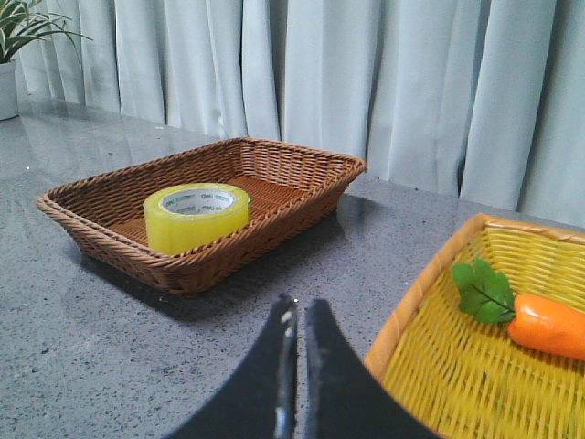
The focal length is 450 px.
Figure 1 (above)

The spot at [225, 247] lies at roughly 38.9cm from the camera.
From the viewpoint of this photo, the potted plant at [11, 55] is 104.6cm away.
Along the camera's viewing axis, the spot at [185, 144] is 90.0cm out.
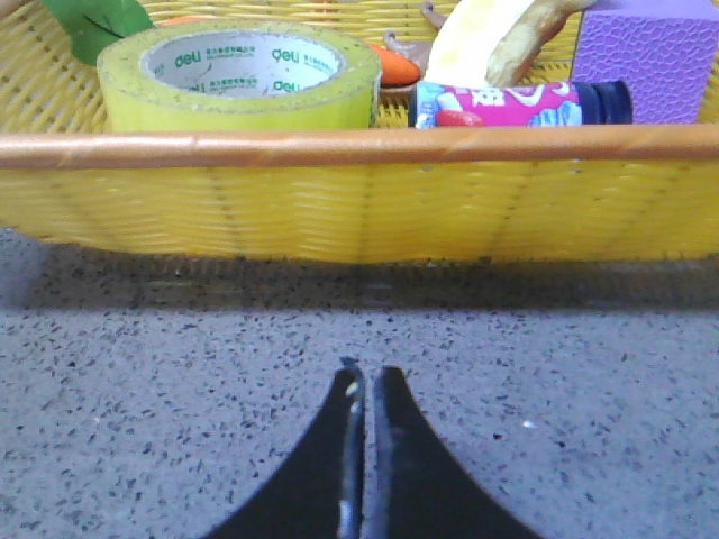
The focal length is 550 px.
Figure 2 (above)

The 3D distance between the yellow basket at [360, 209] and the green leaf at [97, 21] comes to 21.3cm.
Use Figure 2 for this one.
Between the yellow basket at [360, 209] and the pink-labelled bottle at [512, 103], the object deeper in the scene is the pink-labelled bottle.
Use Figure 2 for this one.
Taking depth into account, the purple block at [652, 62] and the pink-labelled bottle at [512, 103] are 10.3cm apart.
